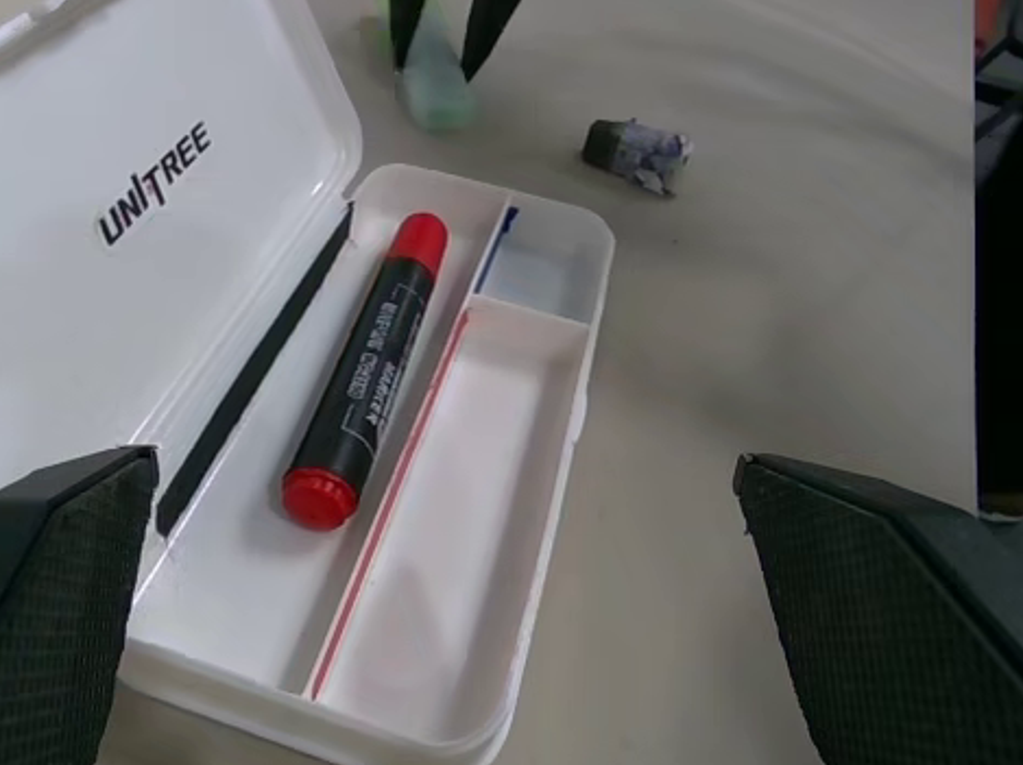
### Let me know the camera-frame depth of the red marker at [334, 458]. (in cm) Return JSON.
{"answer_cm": 20.1}

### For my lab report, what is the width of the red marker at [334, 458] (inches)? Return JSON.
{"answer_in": 0.6}

